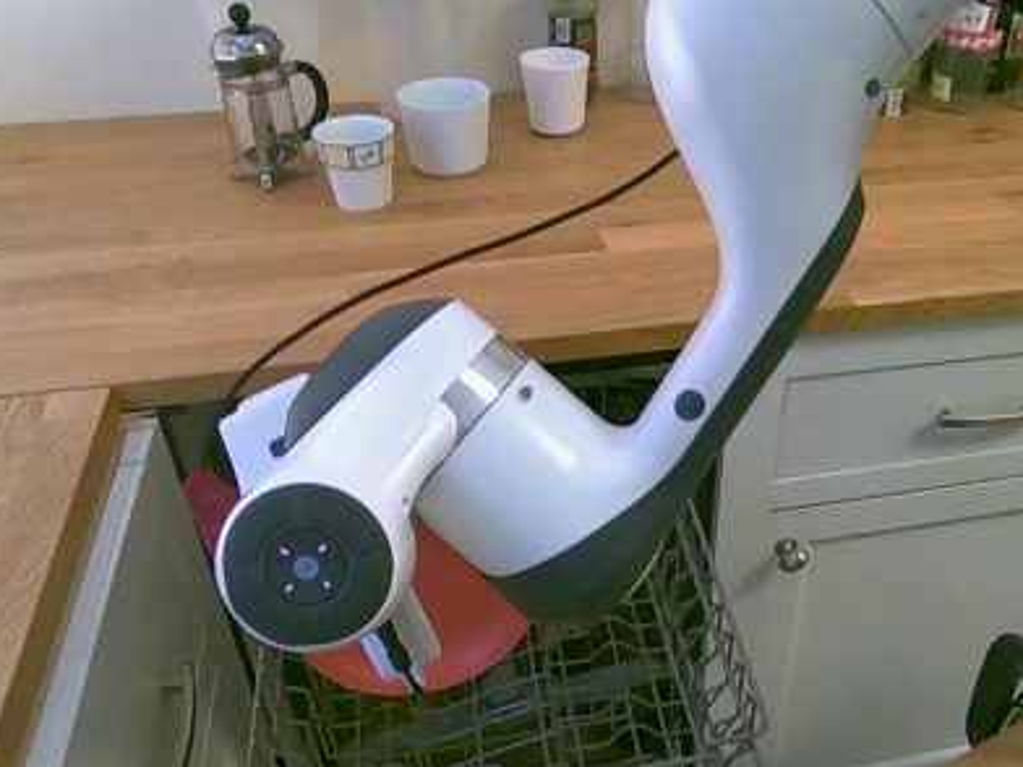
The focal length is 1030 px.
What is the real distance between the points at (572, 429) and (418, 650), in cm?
19.8
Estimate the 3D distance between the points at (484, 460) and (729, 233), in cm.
14.8
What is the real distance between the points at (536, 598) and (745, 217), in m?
0.200
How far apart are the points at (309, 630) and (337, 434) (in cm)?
8.4
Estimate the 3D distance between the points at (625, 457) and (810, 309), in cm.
11.0
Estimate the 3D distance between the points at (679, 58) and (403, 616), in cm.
35.5
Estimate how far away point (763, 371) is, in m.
0.451
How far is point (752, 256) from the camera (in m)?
0.426
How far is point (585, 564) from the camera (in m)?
0.475
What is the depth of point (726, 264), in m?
0.436
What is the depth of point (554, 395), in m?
0.496
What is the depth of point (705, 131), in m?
0.404
